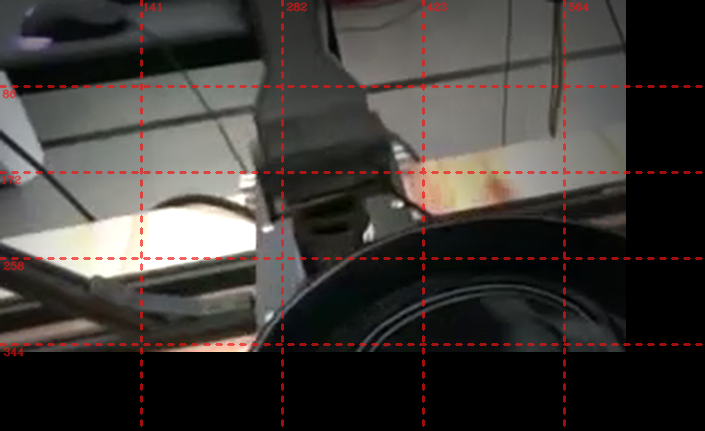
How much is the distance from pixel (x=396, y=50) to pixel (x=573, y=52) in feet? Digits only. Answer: 2.3
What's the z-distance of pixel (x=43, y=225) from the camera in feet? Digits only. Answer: 7.7
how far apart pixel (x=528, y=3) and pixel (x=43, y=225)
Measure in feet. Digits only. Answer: 6.9
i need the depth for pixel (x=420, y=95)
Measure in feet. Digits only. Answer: 8.5
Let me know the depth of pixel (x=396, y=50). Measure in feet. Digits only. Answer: 9.6
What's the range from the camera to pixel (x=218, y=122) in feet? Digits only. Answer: 8.9
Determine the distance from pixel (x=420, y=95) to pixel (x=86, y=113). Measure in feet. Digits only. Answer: 4.2
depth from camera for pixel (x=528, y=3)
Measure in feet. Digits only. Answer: 10.2
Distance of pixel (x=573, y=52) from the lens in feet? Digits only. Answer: 8.8
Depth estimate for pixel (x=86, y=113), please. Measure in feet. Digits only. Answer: 9.7
